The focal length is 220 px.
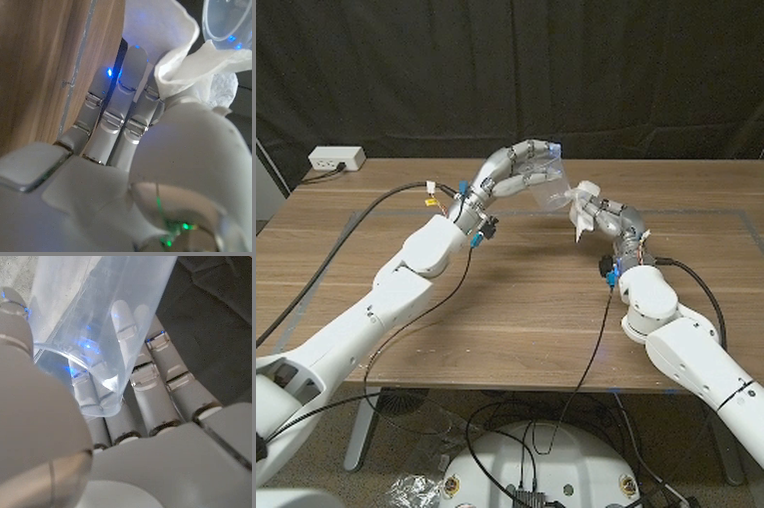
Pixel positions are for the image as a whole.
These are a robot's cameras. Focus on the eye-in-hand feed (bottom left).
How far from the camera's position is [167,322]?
0.61 meters

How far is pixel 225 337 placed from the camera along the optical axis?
20.36 inches

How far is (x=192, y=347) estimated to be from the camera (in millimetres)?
556

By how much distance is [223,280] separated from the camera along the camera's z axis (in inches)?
21.86

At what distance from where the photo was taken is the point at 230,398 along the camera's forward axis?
18.87 inches

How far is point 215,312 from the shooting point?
0.55m

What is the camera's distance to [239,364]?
1.593ft

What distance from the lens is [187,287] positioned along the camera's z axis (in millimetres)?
608

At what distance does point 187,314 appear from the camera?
1.927ft
